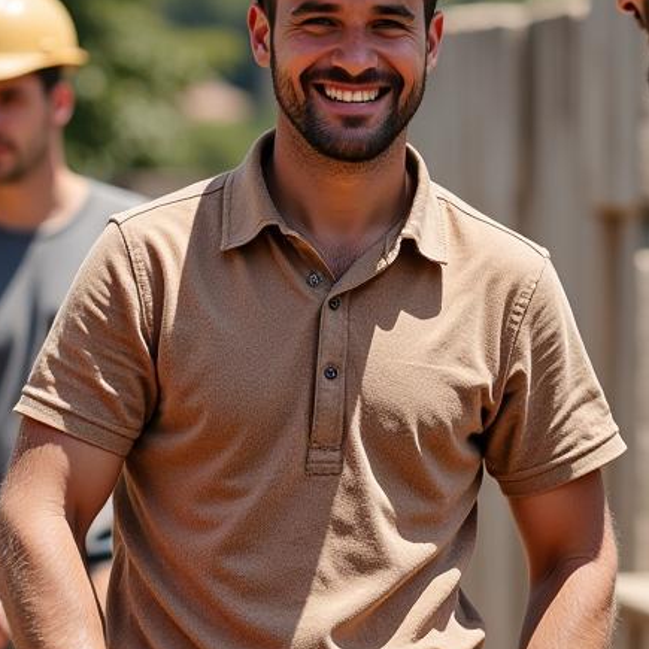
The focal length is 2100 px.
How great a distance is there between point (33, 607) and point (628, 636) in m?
3.63

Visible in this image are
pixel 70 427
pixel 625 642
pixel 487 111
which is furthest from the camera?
pixel 487 111

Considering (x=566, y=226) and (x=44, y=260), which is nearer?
(x=44, y=260)

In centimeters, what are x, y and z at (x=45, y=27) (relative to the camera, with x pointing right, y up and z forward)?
(-88, 94, 663)

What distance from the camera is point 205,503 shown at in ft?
11.6

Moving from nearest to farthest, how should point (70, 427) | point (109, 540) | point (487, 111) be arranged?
point (70, 427) < point (109, 540) < point (487, 111)

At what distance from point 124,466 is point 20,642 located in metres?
0.35

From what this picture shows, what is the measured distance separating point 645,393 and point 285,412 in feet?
11.6

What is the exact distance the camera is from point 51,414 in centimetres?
354

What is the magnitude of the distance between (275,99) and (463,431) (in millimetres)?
698

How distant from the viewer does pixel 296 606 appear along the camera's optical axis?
3.47 meters

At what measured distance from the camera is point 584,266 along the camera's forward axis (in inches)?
290

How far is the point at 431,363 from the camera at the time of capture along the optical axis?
3633mm

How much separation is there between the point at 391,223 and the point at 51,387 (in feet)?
2.26

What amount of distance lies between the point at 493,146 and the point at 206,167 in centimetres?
3764

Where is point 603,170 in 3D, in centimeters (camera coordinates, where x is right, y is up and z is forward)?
(96, 53, 721)

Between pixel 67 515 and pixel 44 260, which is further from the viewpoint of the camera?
pixel 44 260

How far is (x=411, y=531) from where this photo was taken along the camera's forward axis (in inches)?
141

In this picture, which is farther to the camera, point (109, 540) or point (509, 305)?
point (109, 540)

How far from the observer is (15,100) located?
21.1 ft

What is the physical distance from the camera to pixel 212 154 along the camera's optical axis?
5039 cm

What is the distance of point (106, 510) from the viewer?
5.81 m

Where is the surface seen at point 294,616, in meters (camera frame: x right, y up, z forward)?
(-0.05, -0.48, 3.46)
